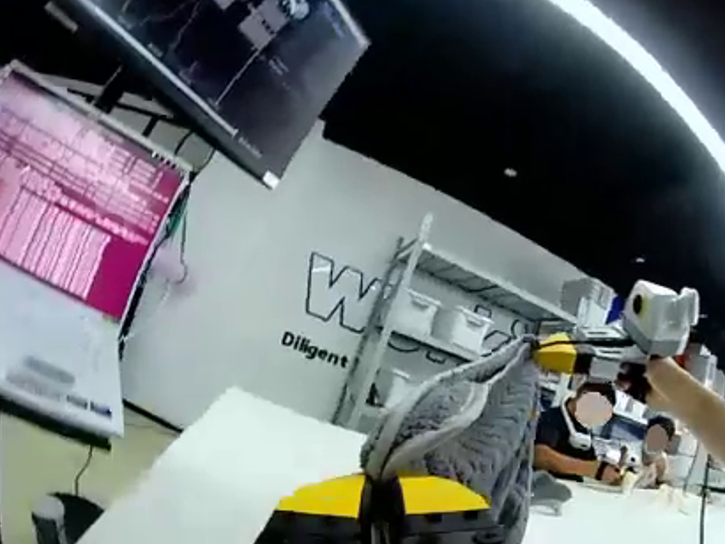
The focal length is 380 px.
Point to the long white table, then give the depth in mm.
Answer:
(195, 476), 418 mm

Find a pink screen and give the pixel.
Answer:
[53,212]

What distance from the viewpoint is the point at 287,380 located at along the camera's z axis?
2660 millimetres

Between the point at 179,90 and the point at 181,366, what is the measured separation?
245.0 centimetres

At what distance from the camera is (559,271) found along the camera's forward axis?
10.847 ft

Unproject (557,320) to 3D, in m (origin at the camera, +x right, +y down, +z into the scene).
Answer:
(1.616, 0.385, 2.776)

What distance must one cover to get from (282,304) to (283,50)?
7.701 ft

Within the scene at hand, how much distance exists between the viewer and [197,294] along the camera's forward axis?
2.49m

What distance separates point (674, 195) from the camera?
199.3 centimetres

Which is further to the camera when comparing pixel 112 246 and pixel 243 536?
pixel 112 246

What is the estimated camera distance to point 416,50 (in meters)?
2.02

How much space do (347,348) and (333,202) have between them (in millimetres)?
1145

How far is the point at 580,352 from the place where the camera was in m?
0.34

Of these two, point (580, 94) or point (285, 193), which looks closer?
point (580, 94)

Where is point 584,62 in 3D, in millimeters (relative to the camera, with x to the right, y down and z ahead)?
(1201, -1216, 1576)

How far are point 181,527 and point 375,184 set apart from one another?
2.93 metres

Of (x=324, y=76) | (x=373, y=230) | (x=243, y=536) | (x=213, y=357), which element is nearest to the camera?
(x=243, y=536)

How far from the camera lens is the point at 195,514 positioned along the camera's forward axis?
322 mm

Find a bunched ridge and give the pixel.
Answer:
(460, 415)

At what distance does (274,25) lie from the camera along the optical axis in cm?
46.1
